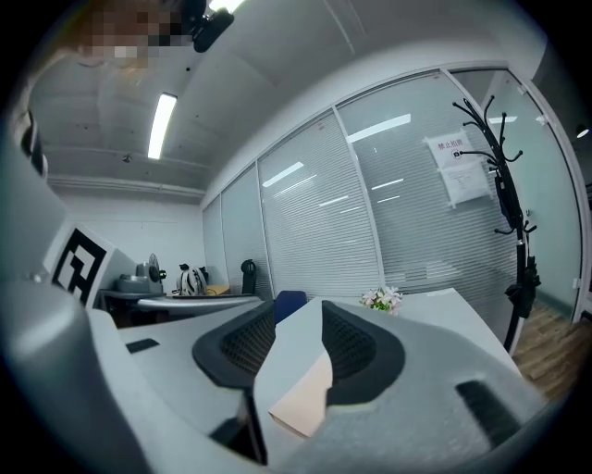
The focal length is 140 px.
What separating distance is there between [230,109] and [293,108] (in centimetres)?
149.6

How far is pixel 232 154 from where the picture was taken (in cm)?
205.0

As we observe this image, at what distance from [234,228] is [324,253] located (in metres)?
1.40

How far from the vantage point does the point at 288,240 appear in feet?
4.26

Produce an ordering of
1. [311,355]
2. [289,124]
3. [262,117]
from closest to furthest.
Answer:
1. [311,355]
2. [289,124]
3. [262,117]

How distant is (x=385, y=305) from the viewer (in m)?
0.48

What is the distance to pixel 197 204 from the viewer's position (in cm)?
294.9

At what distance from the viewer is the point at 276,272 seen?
4.566ft

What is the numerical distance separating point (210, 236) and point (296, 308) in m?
2.36

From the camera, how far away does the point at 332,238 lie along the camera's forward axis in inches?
40.92

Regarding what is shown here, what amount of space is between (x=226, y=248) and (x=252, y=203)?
3.125ft

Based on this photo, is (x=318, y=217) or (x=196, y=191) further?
(x=196, y=191)

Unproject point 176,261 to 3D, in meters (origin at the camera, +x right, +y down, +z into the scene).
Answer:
(-2.527, 0.596, 2.330)

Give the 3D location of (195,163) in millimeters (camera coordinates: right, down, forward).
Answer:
(-2012, -1369, 2219)

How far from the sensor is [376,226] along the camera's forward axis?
2.756 feet

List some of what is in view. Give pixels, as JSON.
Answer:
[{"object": "folder", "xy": [303, 400]}]

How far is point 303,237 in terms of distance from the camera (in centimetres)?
119.3

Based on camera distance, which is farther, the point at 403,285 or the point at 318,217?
the point at 318,217
